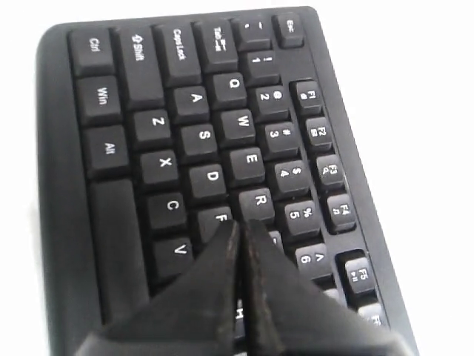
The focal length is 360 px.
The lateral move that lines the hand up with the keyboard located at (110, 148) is two inches to the left.
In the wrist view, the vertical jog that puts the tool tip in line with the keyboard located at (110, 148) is one inch up.
